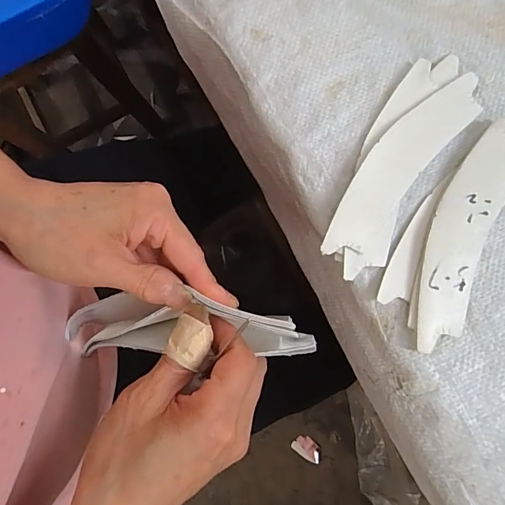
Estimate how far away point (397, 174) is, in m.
0.252
